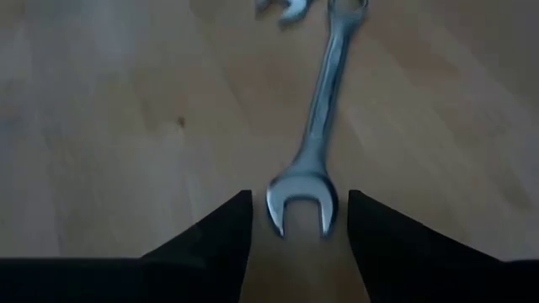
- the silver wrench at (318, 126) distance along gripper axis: 0.029 meters.
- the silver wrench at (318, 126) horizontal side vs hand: Right.
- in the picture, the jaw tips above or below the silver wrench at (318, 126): Below.
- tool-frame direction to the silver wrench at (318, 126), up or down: Up.
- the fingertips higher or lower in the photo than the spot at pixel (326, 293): Higher.
